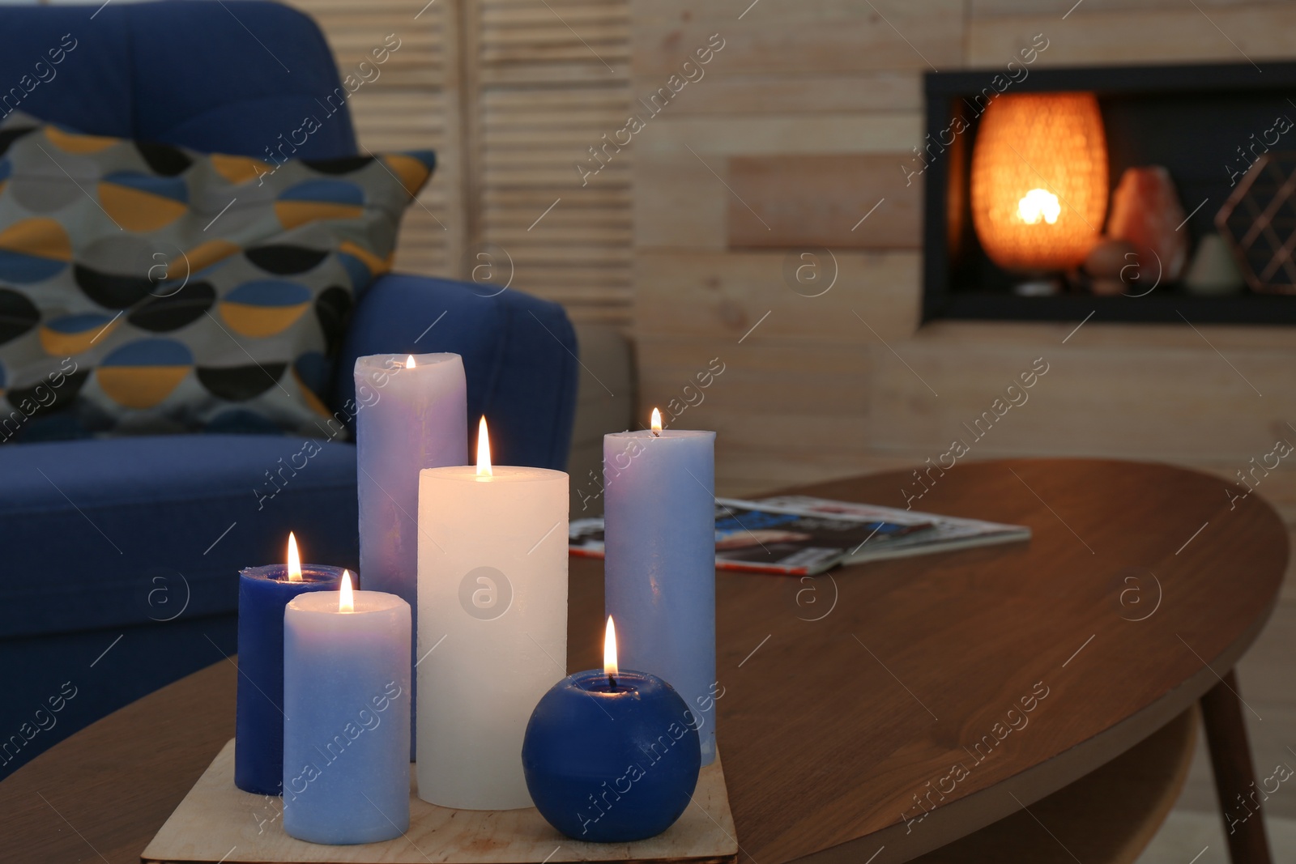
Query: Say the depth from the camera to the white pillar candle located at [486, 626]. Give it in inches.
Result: 39.5 inches.
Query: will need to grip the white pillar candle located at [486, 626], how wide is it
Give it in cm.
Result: 7.1 centimeters.
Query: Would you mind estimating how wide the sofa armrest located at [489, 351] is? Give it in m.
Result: 0.163 meters.
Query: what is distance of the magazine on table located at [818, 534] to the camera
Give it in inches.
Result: 62.7 inches.
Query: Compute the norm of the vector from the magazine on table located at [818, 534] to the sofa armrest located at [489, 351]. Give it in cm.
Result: 42.3 centimeters.
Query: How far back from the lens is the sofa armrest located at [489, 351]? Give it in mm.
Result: 1872 millimeters.
